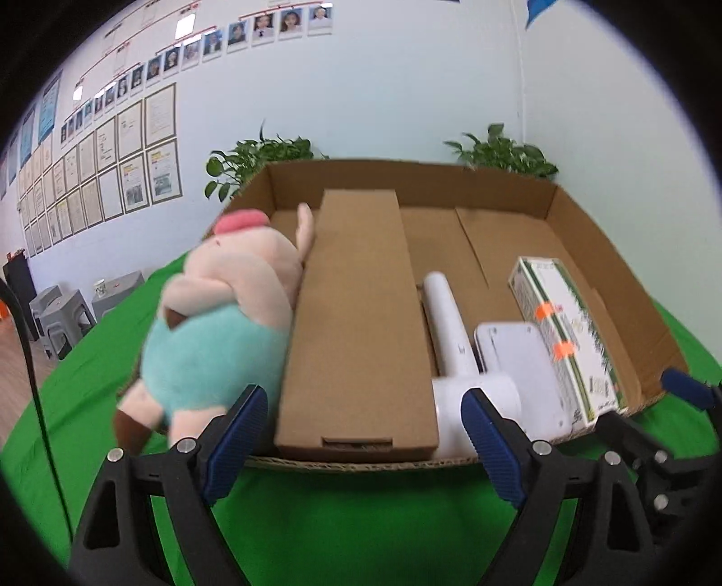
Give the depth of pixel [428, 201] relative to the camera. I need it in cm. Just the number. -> 36.9
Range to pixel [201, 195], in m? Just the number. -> 1.095
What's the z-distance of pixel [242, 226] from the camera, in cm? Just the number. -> 17.5
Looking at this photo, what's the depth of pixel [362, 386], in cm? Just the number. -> 13.6
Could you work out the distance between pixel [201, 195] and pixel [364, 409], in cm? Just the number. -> 139.3
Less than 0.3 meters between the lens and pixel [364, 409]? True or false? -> true
